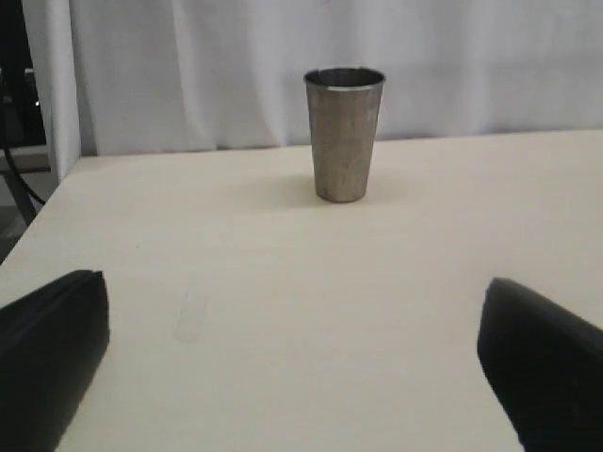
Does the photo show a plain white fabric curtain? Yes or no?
Yes.

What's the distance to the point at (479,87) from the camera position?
About 0.685 m from the camera.

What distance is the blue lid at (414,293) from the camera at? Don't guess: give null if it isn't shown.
null

